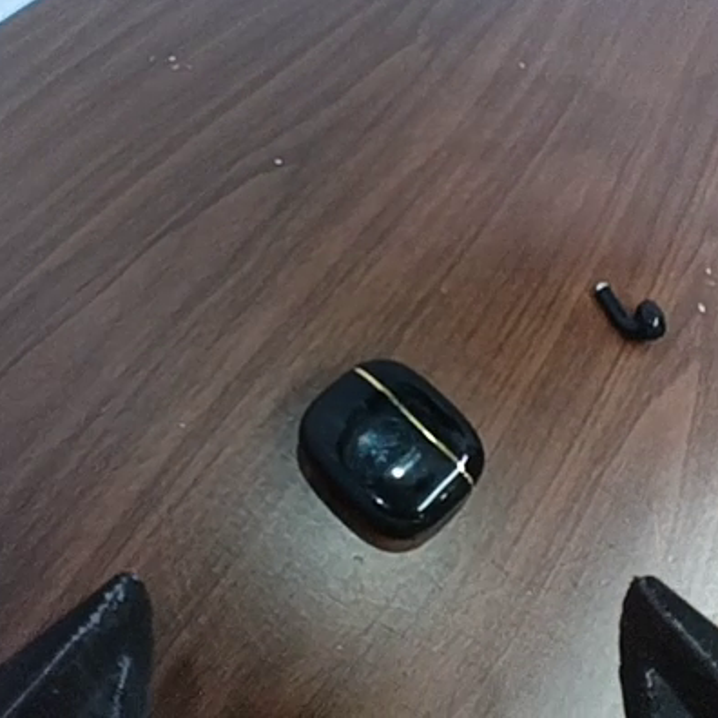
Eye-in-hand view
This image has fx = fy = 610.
Input: Which way should the black earbud at <648, 323> slide to reach the farther side edge of the photo, left or right? Format: JSON
Output: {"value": "left"}
Input: Turning the image 90 degrees clockwise, in which half would the black earbud at <648, 323> land, top or bottom? Format: JSON
Output: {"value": "bottom"}
